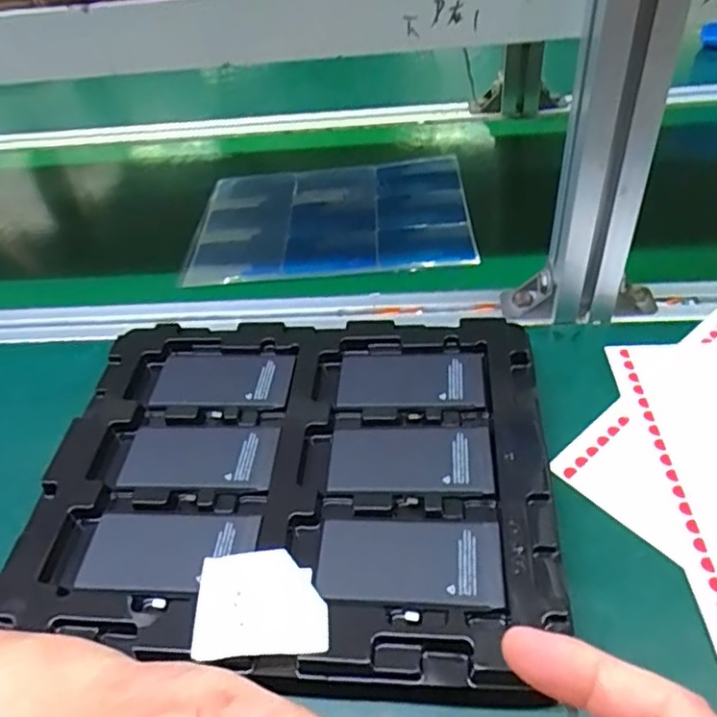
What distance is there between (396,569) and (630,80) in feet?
0.918

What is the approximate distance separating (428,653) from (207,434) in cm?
17.5

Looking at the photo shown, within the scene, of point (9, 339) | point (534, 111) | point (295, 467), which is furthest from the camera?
point (534, 111)

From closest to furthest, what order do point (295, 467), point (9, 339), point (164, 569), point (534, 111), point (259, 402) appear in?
point (164, 569) → point (295, 467) → point (259, 402) → point (9, 339) → point (534, 111)

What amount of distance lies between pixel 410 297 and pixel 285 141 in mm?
313

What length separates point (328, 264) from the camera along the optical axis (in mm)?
516

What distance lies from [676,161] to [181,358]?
56.8cm

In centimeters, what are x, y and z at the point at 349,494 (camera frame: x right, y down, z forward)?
(-0.5, 7.3, 33.0)

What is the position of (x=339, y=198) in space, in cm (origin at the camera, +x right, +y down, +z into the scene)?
(-1.8, -15.3, 59.1)

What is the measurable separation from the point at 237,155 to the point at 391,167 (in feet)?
0.676

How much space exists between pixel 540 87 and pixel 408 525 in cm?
54.6

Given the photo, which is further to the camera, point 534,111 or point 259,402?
point 534,111

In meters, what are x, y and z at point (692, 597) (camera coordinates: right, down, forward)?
(0.162, 0.116, 0.300)

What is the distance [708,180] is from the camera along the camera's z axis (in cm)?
71.2

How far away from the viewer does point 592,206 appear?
0.383m

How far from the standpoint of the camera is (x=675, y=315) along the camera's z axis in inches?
17.28

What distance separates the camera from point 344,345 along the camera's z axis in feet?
1.343

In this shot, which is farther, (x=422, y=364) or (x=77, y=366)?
(x=77, y=366)

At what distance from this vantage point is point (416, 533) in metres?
0.309

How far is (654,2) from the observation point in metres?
0.299

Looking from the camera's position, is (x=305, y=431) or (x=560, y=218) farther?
(x=560, y=218)

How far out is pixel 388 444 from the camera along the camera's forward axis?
1.148ft

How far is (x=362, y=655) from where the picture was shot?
10.40 inches
